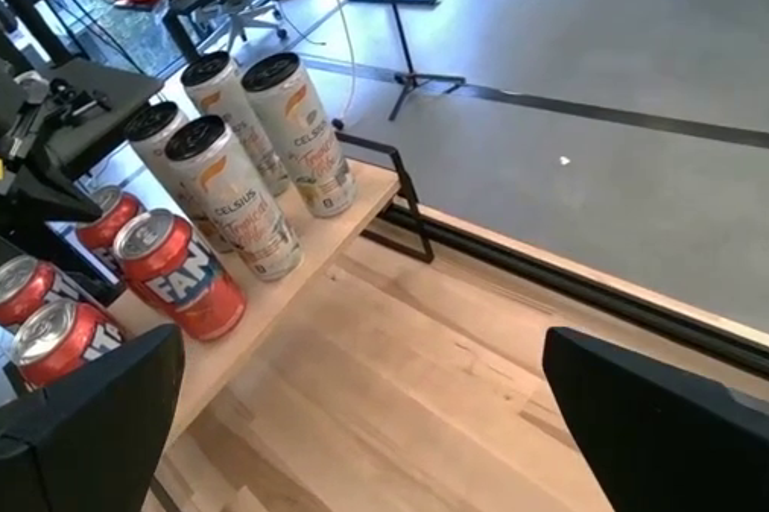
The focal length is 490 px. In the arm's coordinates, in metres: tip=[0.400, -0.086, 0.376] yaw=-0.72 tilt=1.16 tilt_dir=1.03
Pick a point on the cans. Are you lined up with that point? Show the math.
Cans: at (184, 275)
Going straight down, the gripper lands: below the picture
Error right in the picture ≈ -0.192 m
Error up in the picture ≈ 0.200 m
Picture right, in the arm's axes = (cos(yaw), sin(yaw)) = (cos(-0.72), sin(-0.72)) = (0.752, -0.659)
Picture up, in the arm's axes = (-sin(yaw), cos(yaw)) = (0.659, 0.752)
Move = error right × picture right + error up × picture up = -0.192 × (0.752, -0.659) + 0.200 × (0.659, 0.752) = (-0.013, 0.277) m
Target = tip + move = (0.400, -0.086) + (-0.013, 0.277) = (0.387, 0.191) m
Distance to move = √((-0.013)² + 0.277²) = 0.277 m
Lined up (within 0.02 m)? 0.277 ≥ 0.02, so no
